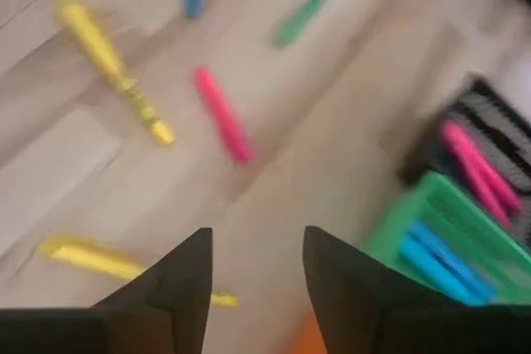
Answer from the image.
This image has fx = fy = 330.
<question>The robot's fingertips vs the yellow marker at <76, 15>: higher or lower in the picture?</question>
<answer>In the picture, the robot's fingertips appear lower than the yellow marker at <76, 15>.</answer>
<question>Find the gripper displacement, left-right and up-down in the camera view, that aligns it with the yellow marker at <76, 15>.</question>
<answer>12.5 cm to the left and 8.8 cm up.</answer>
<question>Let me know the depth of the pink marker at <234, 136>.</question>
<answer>25.9 cm or so.</answer>
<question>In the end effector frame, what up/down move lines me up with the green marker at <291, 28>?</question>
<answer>I'd say 8.5 cm up.</answer>
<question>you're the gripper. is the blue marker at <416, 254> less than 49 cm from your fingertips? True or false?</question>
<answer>True.</answer>
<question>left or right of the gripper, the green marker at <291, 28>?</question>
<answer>Right, no doubt.</answer>
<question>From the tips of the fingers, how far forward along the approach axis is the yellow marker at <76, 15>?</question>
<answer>17.6 cm.</answer>
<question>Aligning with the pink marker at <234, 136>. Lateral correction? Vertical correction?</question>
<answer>Move 0.7 cm to the left and 0.0 cm up to align with the pink marker at <234, 136>.</answer>
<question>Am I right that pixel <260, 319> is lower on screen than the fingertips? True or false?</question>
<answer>True.</answer>
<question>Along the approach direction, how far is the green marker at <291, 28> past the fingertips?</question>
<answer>24.2 cm ahead.</answer>
